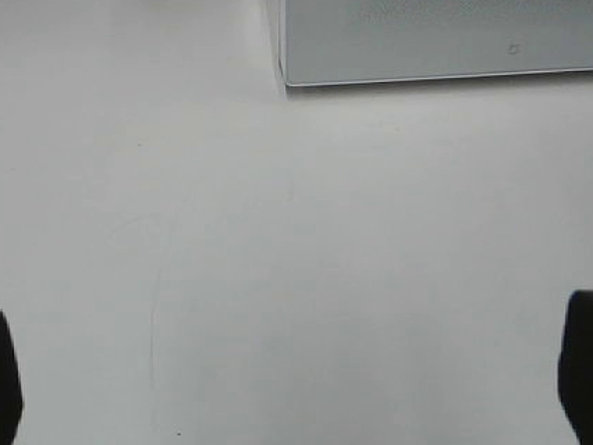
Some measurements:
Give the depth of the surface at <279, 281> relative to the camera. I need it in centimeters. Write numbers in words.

forty-three centimetres

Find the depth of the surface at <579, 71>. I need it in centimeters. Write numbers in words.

fifty-six centimetres

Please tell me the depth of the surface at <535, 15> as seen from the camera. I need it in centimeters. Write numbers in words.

fifty centimetres

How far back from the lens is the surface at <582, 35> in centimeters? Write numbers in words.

fifty-one centimetres

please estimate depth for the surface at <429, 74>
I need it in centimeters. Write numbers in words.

fifty-three centimetres

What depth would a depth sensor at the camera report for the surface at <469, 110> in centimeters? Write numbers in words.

fifty-three centimetres

